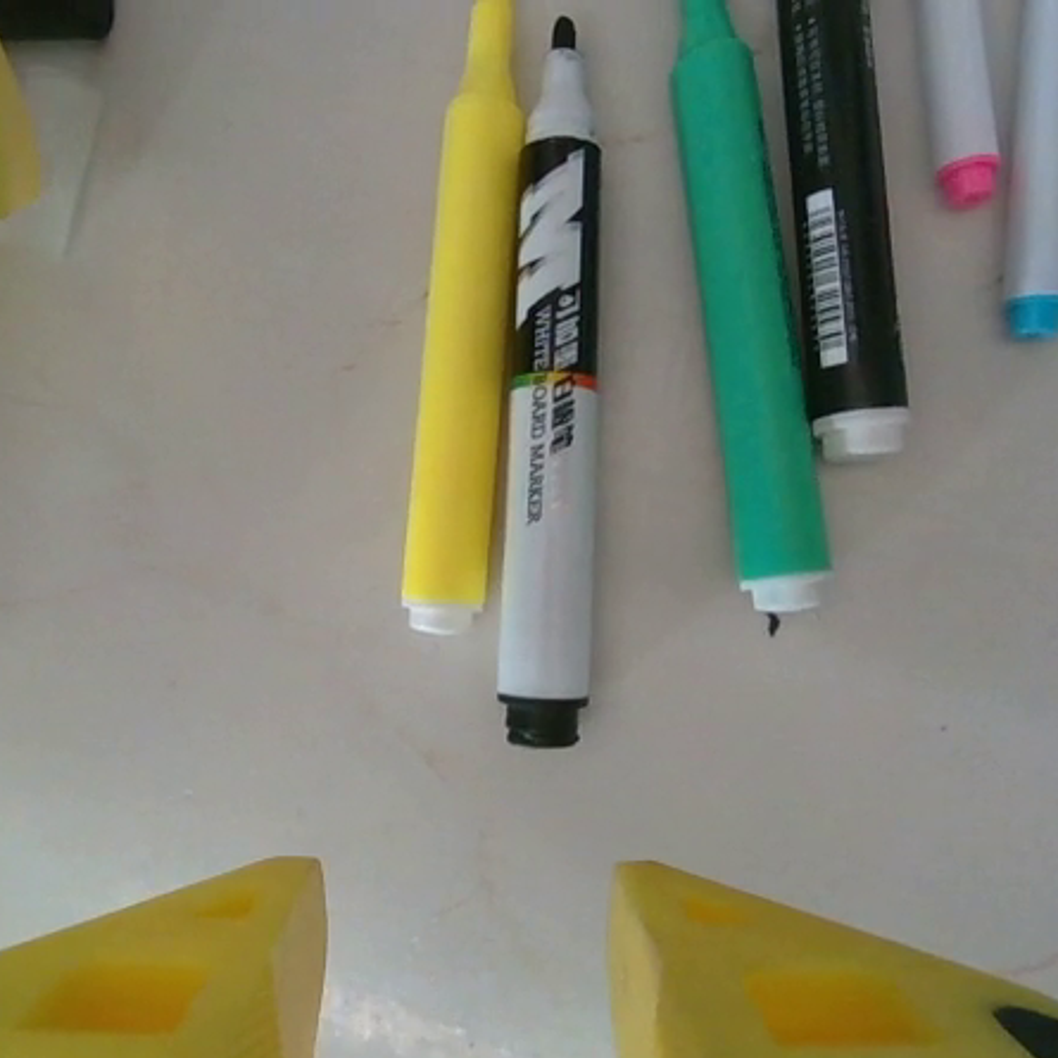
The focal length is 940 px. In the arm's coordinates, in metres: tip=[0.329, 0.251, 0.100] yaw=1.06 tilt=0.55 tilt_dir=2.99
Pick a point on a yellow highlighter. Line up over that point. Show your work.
Yellow highlighter: pixel (467, 291)
Where the gripper would land: (560, 767)
Gap right in the picture ~ -0.015 m
Gap up in the picture ~ 0.088 m
Picture right, in the arm's axes = (cos(yaw), sin(yaw)) = (cos(1.06), sin(1.06)) = (0.489, 0.872)
Picture up, in the arm's axes = (-sin(yaw), cos(yaw)) = (-0.872, 0.489)
Move = gap right * picture right + gap up * picture up = -0.015 * (0.489, 0.872) + 0.088 * (-0.872, 0.489) = (-0.084, 0.030) m
Target = tip + move = (0.329, 0.251) + (-0.084, 0.030) = (0.245, 0.281) m
Length of the move = sqrt((-0.084)**2 + 0.030**2) = 0.089 m
Lined up before moving (within 0.02 m)? 0.089 >= 0.02, so no
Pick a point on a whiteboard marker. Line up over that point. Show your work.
Whiteboard marker: pixel (550, 452)
Where the gripper would land: (560, 767)
Gap right in the picture ~ 0.000 m
Gap up in the picture ~ 0.057 m
Picture right, in the arm's axes = (cos(yaw), sin(yaw)) = (cos(1.06), sin(1.06)) = (0.489, 0.872)
Picture up, in the arm's axes = (-sin(yaw), cos(yaw)) = (-0.872, 0.489)
Move = gap right * picture right + gap up * picture up = 0.000 * (0.489, 0.872) + 0.057 * (-0.872, 0.489) = (-0.050, 0.028) m
Target = tip + move = (0.329, 0.251) + (-0.050, 0.028) = (0.279, 0.279) m
Length of the move = sqrt((-0.050)**2 + 0.028**2) = 0.057 m
Lined up before moving (within 0.02 m)? 0.057 >= 0.02, so no
